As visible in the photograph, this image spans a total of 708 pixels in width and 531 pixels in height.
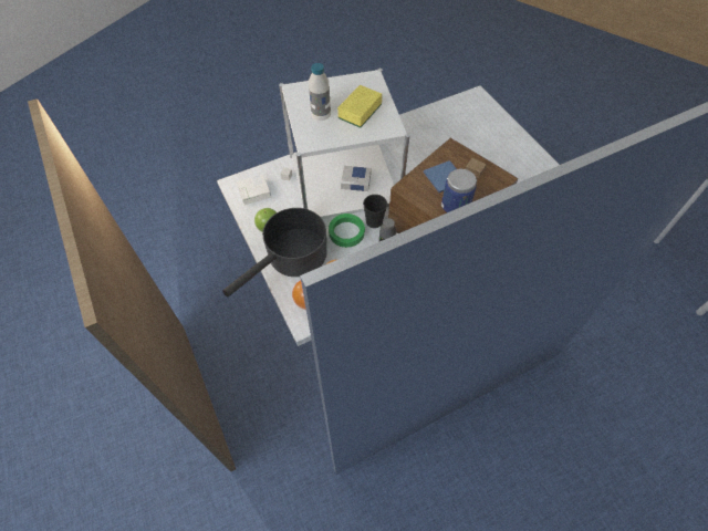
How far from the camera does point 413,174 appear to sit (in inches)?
54.50

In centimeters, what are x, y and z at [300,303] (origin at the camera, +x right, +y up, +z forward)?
(-13.6, -9.7, 129.6)

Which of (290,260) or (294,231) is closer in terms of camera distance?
(290,260)

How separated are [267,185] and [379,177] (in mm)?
344

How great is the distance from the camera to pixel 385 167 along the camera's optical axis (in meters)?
1.596

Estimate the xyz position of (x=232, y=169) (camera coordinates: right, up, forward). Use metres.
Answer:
(-0.624, 0.493, 2.640)

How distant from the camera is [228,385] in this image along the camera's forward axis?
2017 millimetres

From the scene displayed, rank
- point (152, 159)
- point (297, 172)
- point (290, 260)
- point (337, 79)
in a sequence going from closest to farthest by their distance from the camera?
point (290, 260) < point (337, 79) < point (297, 172) < point (152, 159)

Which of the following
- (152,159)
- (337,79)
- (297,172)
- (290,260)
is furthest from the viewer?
(152,159)

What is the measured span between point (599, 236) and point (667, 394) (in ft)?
3.977

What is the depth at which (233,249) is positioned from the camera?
2.369 meters

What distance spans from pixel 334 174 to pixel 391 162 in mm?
190

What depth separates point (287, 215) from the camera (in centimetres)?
142.3

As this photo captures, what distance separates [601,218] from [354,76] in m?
0.760

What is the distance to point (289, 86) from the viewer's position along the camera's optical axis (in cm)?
140.7

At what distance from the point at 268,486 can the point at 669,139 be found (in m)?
1.606

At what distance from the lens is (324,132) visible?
131.0cm

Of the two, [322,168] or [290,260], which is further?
[322,168]

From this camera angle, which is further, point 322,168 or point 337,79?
point 322,168

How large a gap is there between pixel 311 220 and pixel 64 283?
1.448 metres

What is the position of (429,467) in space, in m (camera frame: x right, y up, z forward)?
(0.274, -0.729, 1.849)

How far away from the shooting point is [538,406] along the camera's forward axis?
77.46 inches

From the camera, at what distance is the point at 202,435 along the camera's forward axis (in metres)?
1.451
